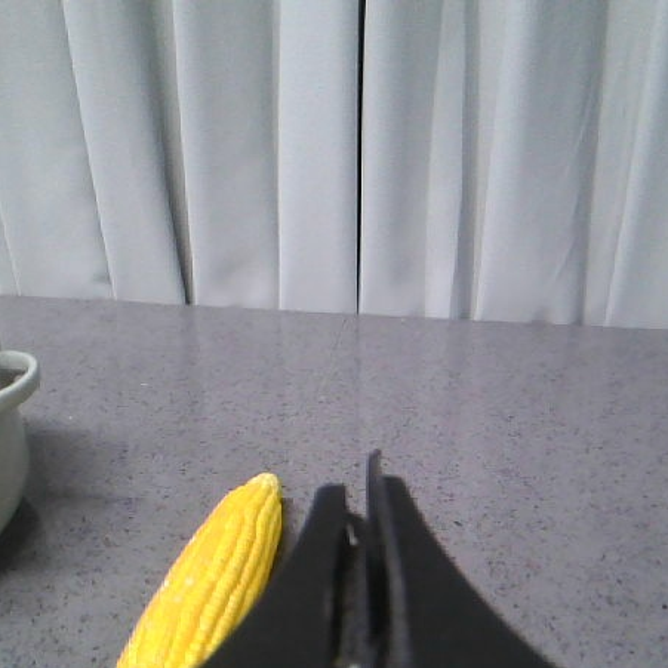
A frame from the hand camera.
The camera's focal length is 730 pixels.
Is the gripper to the left of the corn near <209, 585> in the image? Reply YES or NO.
Answer:
NO
Find the gripper-frame vertical offset from the pointing axis to the corn near <209, 585>. Answer in a sentence.
Answer:
In the eye-in-hand camera, the up/down gap between the gripper's aim and the corn near <209, 585> is 16.6 centimeters down.
how far ahead of the gripper tips is the corn near <209, 585> along its axis
Answer in a sentence.
Answer:
Measured along the approach axis, the fingertips are short of the corn near <209, 585> by 19.3 centimeters.
